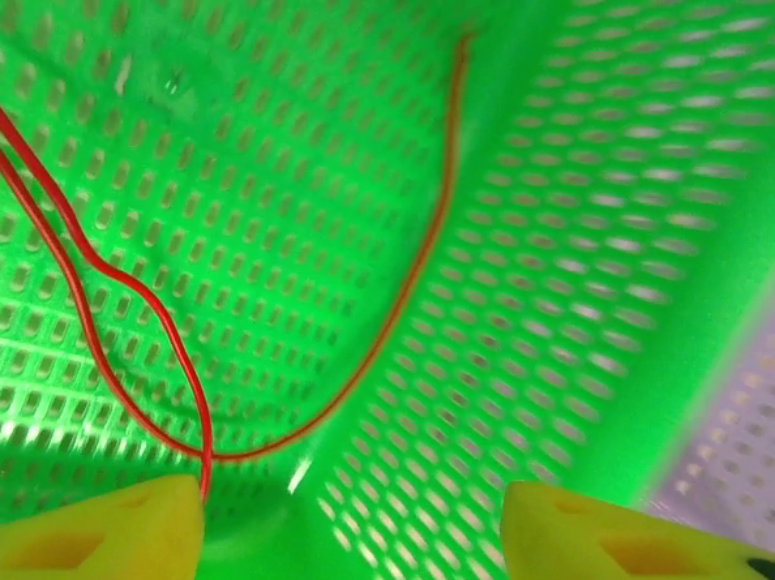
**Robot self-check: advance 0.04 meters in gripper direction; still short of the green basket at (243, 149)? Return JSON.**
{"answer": true}

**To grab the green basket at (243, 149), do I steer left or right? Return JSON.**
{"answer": "left"}

